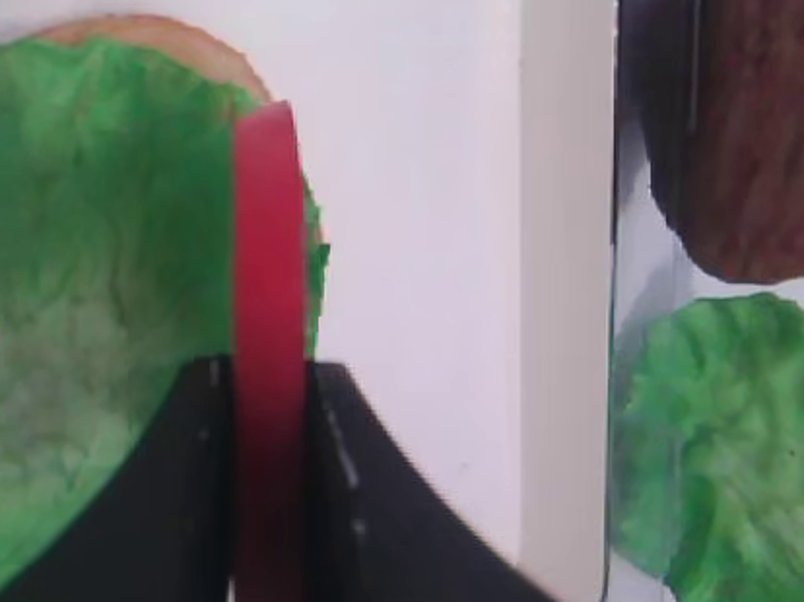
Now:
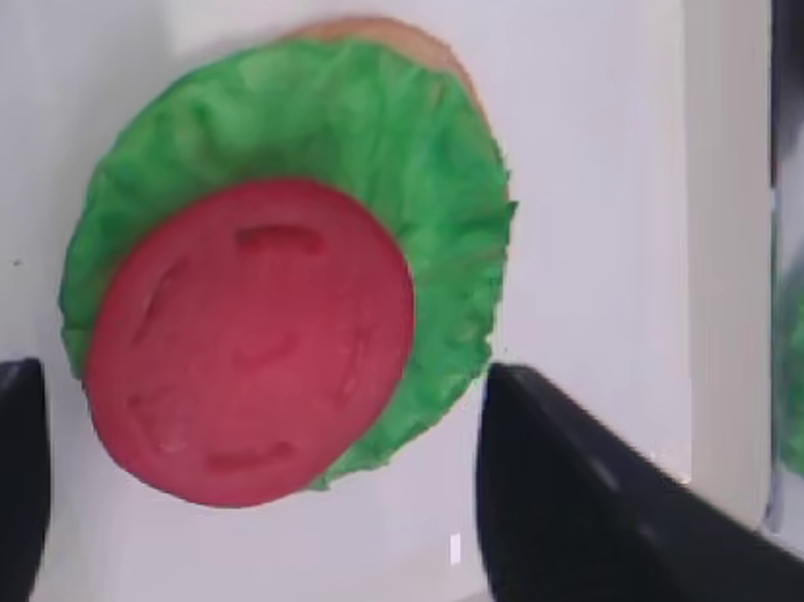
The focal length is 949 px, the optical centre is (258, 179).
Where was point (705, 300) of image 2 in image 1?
[536, 370]
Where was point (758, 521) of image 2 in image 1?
out of view
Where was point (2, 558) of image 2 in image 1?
on the gripper
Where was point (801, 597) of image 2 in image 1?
on the gripper
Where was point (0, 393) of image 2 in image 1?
on the gripper
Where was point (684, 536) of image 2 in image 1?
on the gripper
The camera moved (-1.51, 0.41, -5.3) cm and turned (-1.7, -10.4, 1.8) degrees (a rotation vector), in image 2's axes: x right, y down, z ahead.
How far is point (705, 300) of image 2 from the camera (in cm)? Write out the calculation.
Match in image 1: (536, 370)
Lens distortion: small
Without the rotation = (536, 370) rotated by (1.7, 10.4, -1.8) degrees = (740, 342)
Parallax in y = 342 - 300 = 42 px
Pixels from centre = 342 - 179 = 163 px
Depth = (focal length · move down - pixels from centre · move ahead) / parallax = (949 · 0.41 - 163 · (-5.3)) / 42 = (389.09 - (-863.9)) / 42 = 1252.99 / 42 = 29.8 cm
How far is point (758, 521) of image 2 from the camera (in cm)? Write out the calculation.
Match in image 1: out of view, so can't triangulate
Depth by eye ≈ 31.1 cm
